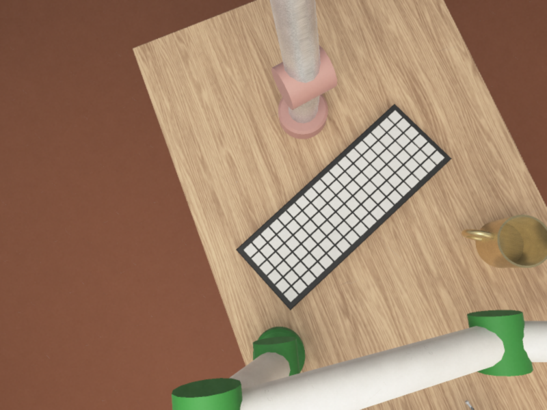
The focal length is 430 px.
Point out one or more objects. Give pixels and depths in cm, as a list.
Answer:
- mug (514, 242): 68.3 cm
- keyboard (342, 206): 69.7 cm

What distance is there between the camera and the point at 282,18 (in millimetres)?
455

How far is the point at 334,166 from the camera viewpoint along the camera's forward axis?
708 mm

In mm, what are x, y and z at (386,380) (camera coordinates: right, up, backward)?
(111, -172, -421)

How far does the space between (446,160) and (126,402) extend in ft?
3.90

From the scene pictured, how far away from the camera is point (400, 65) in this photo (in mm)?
741

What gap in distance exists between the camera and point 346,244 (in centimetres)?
68.5

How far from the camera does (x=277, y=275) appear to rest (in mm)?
684

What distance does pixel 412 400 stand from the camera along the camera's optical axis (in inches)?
26.04

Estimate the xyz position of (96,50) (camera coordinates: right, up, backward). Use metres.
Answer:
(-0.621, 0.545, -1.515)

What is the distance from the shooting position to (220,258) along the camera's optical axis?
71.0cm

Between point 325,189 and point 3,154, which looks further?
point 3,154

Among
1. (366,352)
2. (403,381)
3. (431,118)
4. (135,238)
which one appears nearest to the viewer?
(403,381)

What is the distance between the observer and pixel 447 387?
661mm

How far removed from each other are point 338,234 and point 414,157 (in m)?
0.18

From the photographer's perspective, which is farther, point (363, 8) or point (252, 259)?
point (363, 8)

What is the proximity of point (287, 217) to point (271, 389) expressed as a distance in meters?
0.34

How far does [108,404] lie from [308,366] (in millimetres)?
943
